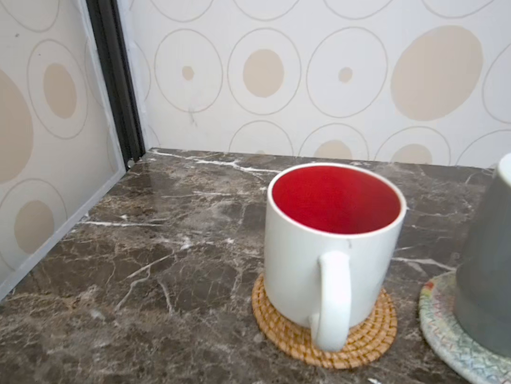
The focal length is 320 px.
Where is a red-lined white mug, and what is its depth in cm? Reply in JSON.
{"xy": [335, 215], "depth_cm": 24.6}
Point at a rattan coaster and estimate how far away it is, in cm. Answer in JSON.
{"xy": [373, 335], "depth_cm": 21.9}
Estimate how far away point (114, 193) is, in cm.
39.0
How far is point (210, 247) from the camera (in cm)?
30.4
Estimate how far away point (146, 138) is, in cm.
53.3
